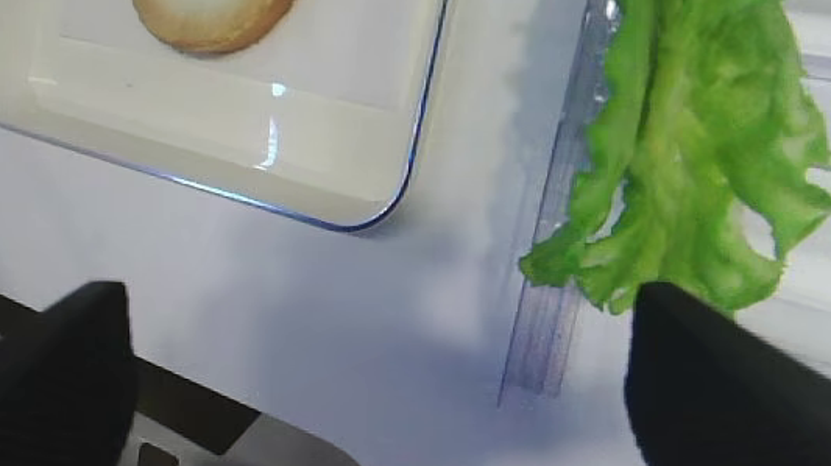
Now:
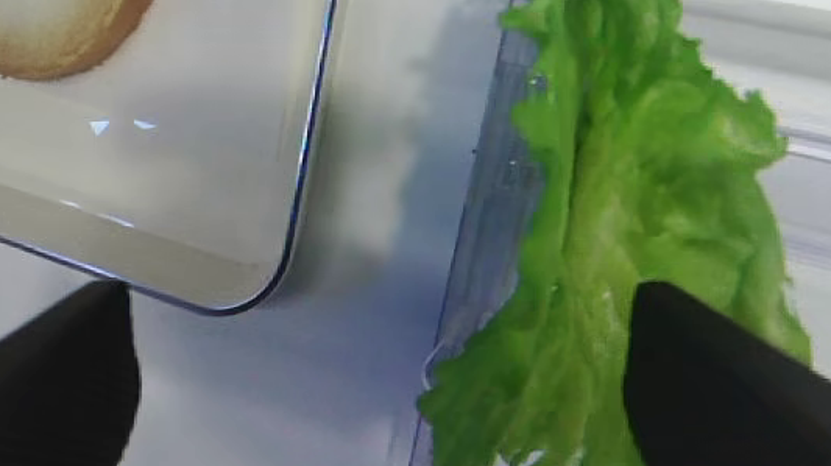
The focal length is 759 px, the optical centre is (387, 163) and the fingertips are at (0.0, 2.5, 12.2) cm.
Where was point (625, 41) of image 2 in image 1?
out of view
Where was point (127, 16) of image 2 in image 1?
out of view
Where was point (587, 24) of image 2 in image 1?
out of view
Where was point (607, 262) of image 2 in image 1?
[676, 127]
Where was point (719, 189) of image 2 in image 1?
[755, 25]
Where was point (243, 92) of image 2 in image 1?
[374, 55]
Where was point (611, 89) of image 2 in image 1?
out of view
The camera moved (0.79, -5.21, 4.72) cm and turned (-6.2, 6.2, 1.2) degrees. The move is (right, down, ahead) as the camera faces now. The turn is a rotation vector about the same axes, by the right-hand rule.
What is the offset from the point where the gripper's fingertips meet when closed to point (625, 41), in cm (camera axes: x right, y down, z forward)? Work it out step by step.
Match in image 1: out of view, so can't triangulate
Estimated depth ~ 14.1 cm
Right of the camera = (x - centre x) * depth / focal length = (625 - 387) * 14.1 / 759 = 4.4 cm
Down from the camera = (y - centre y) * depth / focal length = (41 - 163) * 14.1 / 759 = -2.3 cm
From the fingertips = (right, down, depth) - fingertips = (4.4, -2.3, 14.1) - (0.0, 2.5, 12.2) = (4.4, -4.8, 1.9) cm
Is that point where the fingertips would close? no
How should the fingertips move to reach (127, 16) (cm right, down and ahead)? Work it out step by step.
Match in image 1: out of view, so can't triangulate
Estimated depth ~ 25.8 cm
Right of the camera = (x - centre x) * depth / focal length = (127 - 387) * 25.8 / 759 = -8.8 cm
Down from the camera = (y - centre y) * depth / focal length = (16 - 163) * 25.8 / 759 = -5.0 cm
From the fingertips = (right, down, depth) - fingertips = (-8.8, -5.0, 25.8) - (0.0, 2.5, 12.2) = (-8.8, -7.5, 13.6) cm
Is that point where the fingertips would close? no
